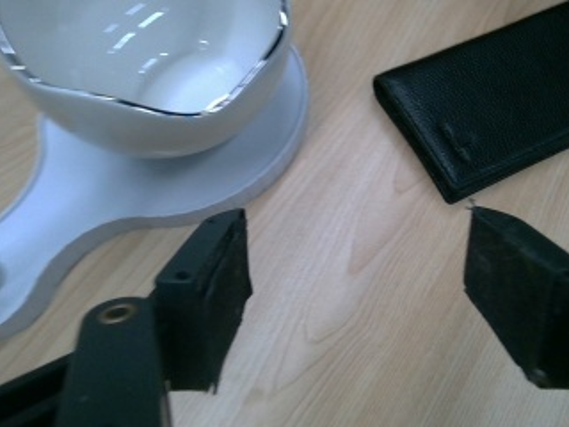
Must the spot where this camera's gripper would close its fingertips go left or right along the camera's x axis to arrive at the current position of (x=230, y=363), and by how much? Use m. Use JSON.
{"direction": "left", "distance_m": 0.047}

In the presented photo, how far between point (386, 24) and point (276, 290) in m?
0.21

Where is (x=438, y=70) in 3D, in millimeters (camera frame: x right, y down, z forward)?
(98, -91, 237)

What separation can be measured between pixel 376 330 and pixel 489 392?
61 millimetres

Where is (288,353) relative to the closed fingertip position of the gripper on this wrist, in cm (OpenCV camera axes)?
(-1.7, 6.3, 8.4)

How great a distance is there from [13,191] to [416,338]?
0.827 ft

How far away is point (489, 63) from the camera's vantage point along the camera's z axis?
0.773ft

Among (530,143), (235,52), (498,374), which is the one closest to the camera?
(498,374)

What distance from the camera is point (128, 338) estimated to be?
0.07 metres

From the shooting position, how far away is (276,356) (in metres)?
0.20

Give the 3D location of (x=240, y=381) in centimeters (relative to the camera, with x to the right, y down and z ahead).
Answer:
(-2.1, 8.3, 19.3)

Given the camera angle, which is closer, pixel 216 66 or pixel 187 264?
pixel 187 264

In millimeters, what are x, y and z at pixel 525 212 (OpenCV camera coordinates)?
(139, -1, 210)

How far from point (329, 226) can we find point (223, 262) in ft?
0.46

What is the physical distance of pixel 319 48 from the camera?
27.3 cm

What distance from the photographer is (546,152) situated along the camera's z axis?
21.4 cm

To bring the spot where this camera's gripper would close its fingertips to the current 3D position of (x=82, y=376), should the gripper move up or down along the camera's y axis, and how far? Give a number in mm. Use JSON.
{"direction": "down", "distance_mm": 17}

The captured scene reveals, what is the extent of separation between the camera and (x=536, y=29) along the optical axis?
243 mm

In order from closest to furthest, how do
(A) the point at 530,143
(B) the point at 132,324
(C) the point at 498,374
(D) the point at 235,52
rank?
(B) the point at 132,324 < (C) the point at 498,374 < (A) the point at 530,143 < (D) the point at 235,52

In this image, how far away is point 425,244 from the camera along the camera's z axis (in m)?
0.21

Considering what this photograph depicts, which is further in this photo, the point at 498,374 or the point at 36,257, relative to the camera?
the point at 36,257

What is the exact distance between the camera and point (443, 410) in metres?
0.18

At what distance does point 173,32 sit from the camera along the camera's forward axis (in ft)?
0.83

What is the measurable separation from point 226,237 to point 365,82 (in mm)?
202

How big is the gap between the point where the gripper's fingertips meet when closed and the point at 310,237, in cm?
10.7

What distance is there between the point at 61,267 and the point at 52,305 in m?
0.02

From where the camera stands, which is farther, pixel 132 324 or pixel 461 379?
pixel 461 379
